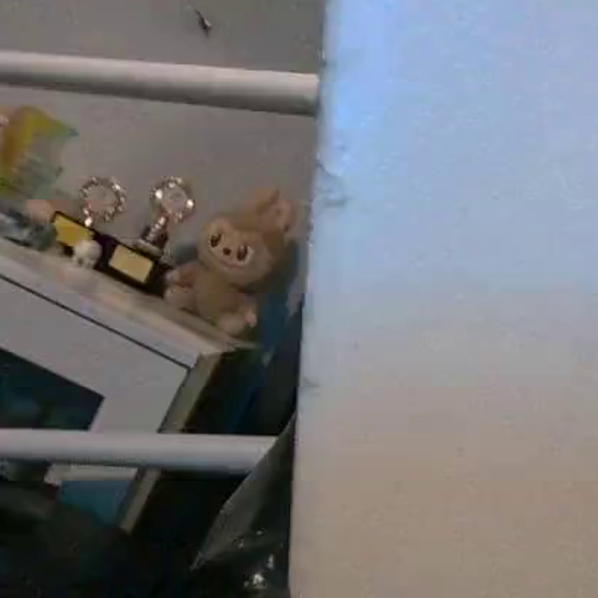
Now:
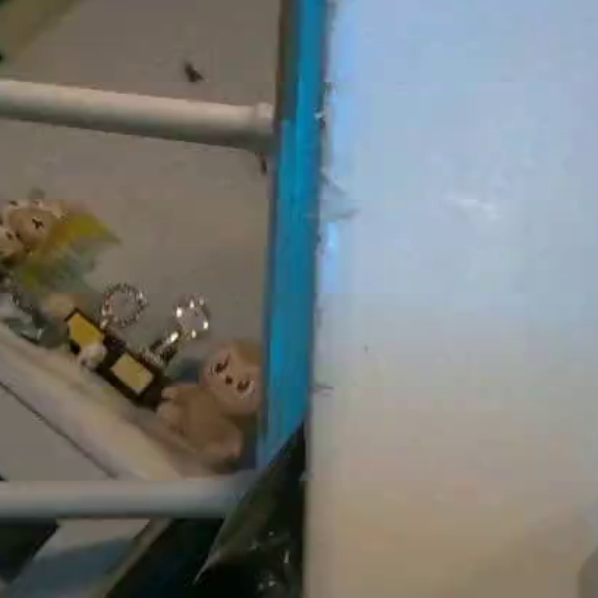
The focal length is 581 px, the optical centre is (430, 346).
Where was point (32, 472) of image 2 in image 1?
[64, 354]
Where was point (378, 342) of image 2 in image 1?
moved
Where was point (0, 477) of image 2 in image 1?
[36, 364]
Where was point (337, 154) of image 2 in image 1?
moved
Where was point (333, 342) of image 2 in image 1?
moved
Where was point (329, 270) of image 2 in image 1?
moved
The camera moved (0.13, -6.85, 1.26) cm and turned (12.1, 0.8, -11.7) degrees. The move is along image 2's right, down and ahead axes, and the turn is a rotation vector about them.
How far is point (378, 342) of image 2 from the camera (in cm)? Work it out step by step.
Same point in image 1: it moved, so can't triangulate
Depth by eye ≈ 7.8 cm
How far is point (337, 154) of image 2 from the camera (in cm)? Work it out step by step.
Same point in image 1: it moved, so can't triangulate
Depth by eye ≈ 8.0 cm
